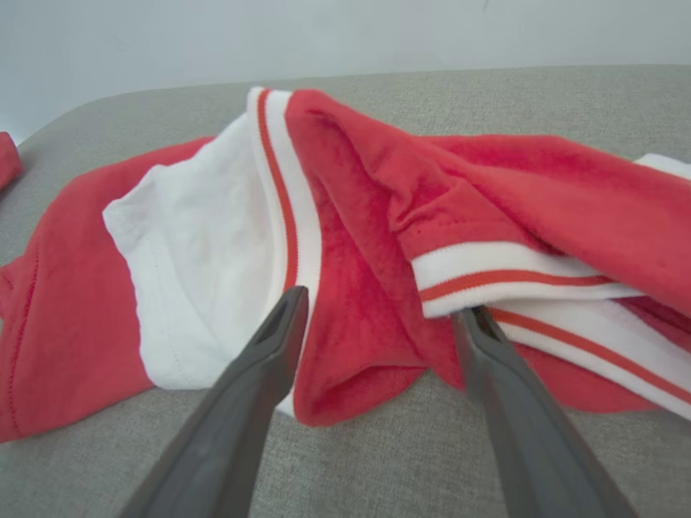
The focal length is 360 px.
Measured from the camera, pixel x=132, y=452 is 0.154 m away.
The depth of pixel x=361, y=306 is 0.117 m.
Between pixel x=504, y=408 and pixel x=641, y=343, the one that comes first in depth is pixel x=504, y=408.
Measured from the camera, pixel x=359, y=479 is 0.117 m away.
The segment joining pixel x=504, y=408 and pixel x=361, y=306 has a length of 0.060 m.
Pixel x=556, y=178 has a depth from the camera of 0.124 m.
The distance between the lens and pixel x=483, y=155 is 0.132 m.
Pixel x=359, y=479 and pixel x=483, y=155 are 0.127 m apart.
